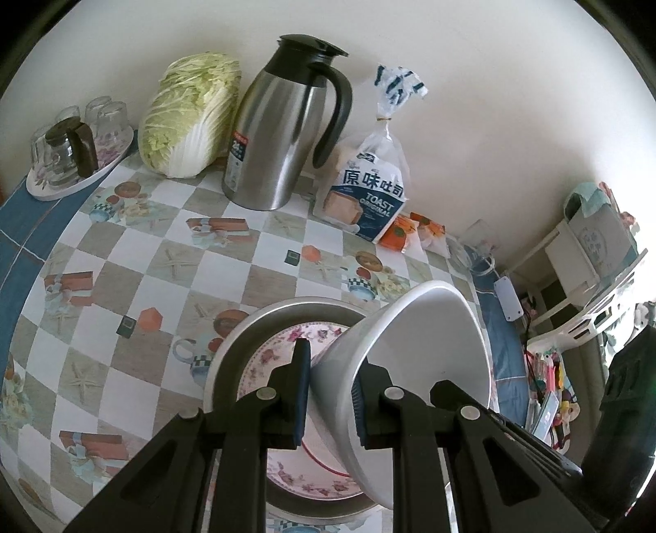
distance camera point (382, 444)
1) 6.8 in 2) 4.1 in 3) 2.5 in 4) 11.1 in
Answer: 3
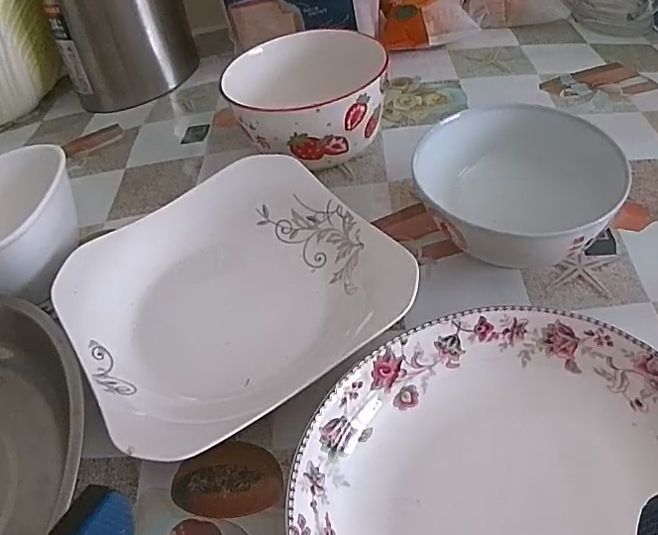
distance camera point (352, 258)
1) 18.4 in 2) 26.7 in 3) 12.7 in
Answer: 3
